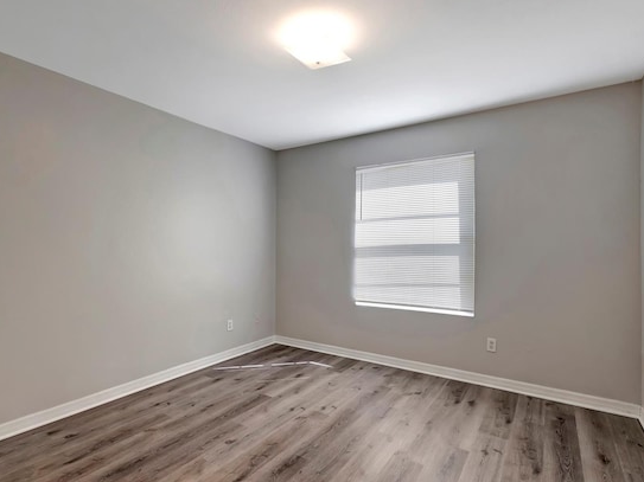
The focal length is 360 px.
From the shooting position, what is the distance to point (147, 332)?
130 inches

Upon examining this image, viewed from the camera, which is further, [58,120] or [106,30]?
[58,120]

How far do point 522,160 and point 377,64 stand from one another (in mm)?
1629

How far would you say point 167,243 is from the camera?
3471 millimetres

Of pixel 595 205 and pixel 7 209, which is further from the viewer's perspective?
pixel 595 205

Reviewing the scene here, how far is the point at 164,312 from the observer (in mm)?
3438

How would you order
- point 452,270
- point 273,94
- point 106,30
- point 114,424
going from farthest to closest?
point 452,270, point 273,94, point 114,424, point 106,30

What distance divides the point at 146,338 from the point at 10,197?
61.3 inches

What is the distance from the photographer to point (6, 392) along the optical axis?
2.40m

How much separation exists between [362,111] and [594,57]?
1.76 m

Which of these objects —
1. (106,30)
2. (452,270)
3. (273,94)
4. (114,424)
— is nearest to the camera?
(106,30)

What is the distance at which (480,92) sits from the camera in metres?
3.01

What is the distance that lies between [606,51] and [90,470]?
410 cm

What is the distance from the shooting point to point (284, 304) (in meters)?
4.73

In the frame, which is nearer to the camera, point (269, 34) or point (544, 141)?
point (269, 34)

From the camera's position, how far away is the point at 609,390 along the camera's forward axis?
2.83 metres

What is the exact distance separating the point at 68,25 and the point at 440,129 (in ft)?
10.2

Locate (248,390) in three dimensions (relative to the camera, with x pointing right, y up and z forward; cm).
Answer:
(-66, -135, 322)

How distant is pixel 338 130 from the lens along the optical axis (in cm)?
401

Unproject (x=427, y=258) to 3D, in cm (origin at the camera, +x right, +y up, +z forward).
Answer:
(110, -19, 374)

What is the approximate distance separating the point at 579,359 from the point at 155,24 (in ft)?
12.8

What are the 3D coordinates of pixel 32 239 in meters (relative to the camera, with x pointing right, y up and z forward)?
(-2.06, 0.01, 2.53)

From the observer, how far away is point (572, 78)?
108 inches
